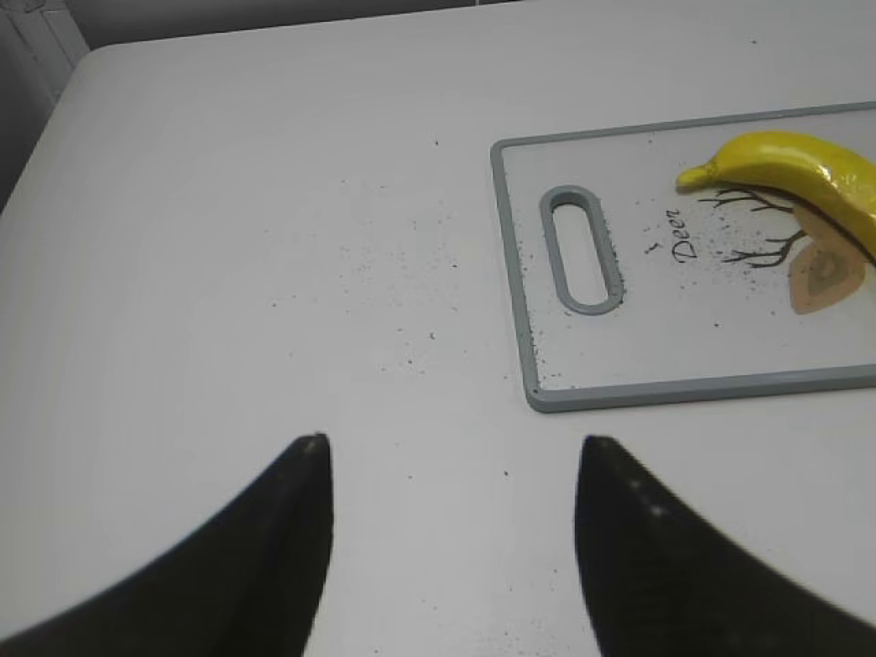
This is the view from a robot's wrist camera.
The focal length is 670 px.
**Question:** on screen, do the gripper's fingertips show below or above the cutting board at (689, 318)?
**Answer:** Below.

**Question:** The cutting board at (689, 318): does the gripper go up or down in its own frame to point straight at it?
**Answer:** Down.

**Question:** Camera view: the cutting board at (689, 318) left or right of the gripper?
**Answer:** Right.

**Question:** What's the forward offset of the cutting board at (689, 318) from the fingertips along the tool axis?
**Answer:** 26.4 centimetres.

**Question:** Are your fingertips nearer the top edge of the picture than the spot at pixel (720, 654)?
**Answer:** Yes.

